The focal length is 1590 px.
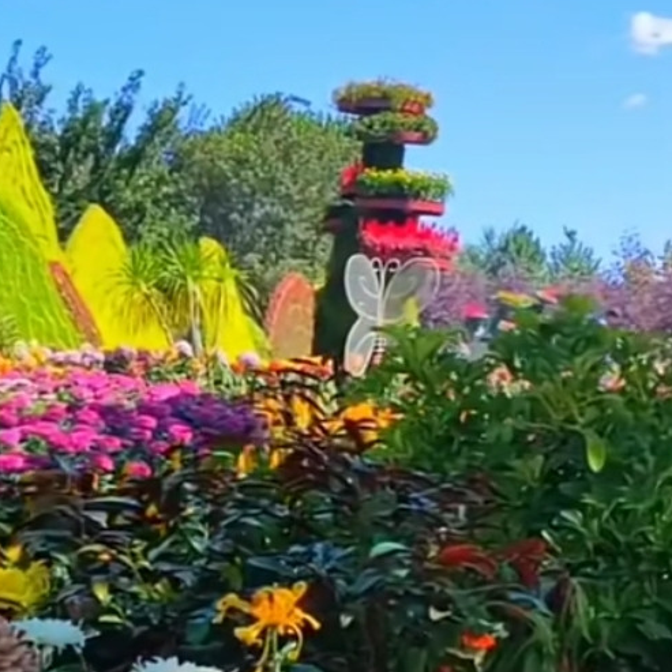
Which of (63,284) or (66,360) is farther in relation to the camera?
(63,284)

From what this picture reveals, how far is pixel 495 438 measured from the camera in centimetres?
254

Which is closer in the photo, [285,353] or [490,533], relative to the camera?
[490,533]

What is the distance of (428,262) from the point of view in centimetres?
1515

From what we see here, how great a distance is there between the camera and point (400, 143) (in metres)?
16.1

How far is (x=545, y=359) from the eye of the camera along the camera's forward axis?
2575 millimetres

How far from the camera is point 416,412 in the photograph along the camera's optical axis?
2720 mm

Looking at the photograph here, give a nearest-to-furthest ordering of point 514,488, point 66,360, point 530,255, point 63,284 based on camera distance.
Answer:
point 514,488 < point 66,360 < point 63,284 < point 530,255

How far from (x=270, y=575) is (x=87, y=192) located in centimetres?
2847

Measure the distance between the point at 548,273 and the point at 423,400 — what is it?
41.6 m

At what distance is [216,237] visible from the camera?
113ft

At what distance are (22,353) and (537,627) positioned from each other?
8.97 metres

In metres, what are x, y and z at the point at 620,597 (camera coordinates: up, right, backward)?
(-0.37, 0.40, -2.25)

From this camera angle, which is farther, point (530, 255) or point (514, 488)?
point (530, 255)

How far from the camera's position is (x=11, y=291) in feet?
40.4

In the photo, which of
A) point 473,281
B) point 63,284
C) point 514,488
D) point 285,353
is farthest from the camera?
point 473,281

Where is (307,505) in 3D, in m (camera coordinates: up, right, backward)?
(-0.25, -0.04, -2.40)

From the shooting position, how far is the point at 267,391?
4.40 meters

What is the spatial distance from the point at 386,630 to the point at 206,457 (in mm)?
931

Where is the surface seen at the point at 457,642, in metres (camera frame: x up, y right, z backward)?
(-0.39, 0.15, -2.02)

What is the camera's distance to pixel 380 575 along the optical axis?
2.00 metres

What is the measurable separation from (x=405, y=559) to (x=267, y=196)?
106ft

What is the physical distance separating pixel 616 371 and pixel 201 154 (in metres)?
32.3
